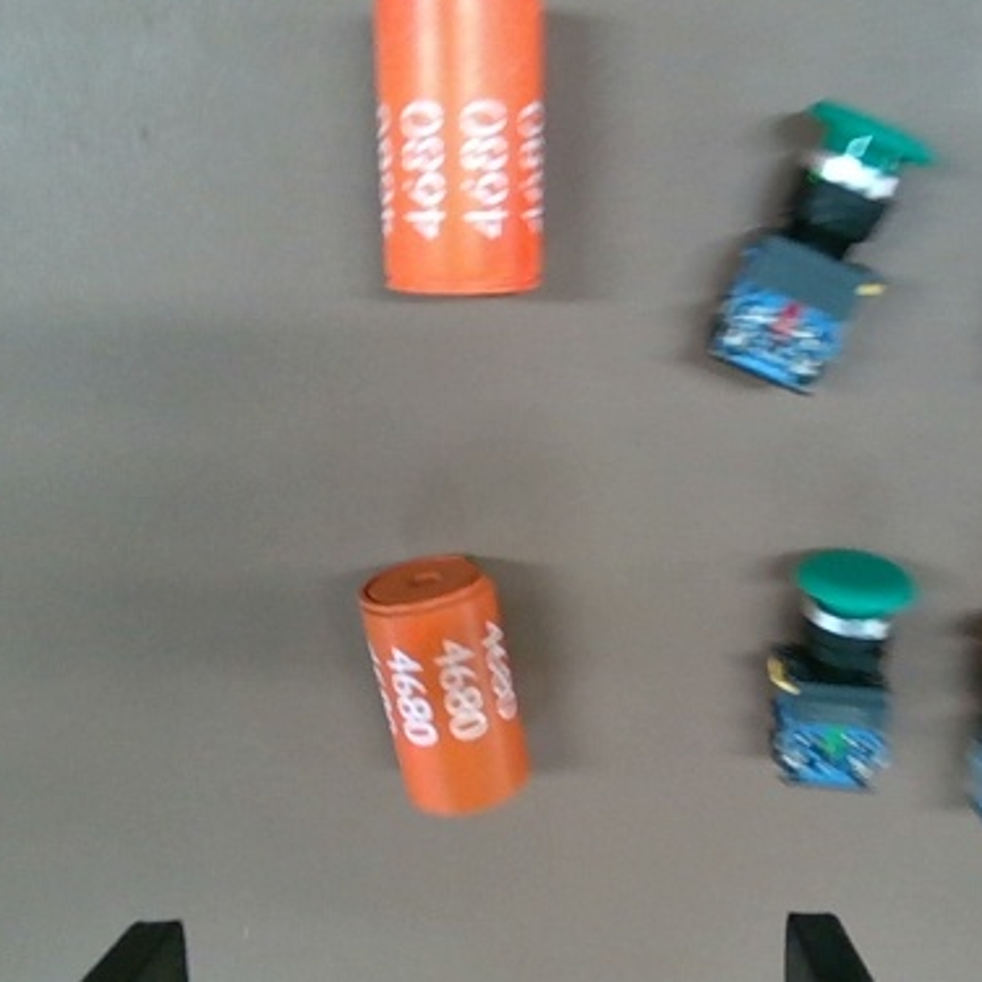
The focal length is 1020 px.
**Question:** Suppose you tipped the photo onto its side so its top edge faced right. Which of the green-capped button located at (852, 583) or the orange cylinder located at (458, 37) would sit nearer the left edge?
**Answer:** The green-capped button

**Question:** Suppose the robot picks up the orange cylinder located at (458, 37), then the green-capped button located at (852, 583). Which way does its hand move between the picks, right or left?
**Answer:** Right

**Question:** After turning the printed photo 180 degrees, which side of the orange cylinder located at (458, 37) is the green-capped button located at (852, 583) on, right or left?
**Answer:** Left

